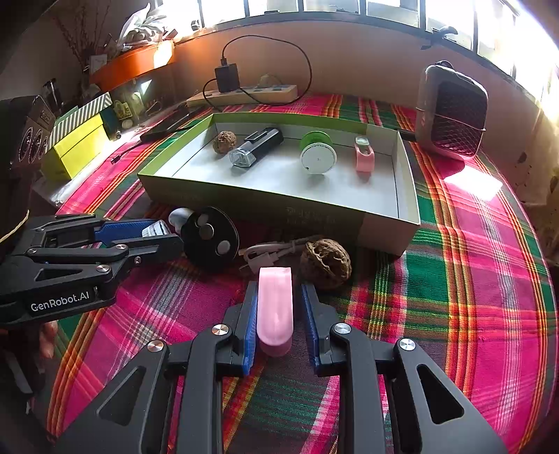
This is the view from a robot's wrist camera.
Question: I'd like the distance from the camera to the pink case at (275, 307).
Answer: The pink case at (275, 307) sits about 102 mm away.

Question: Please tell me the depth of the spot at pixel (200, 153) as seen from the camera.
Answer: It's 248 mm away.

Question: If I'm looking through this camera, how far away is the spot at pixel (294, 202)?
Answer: It's roughly 135 mm from the lens.

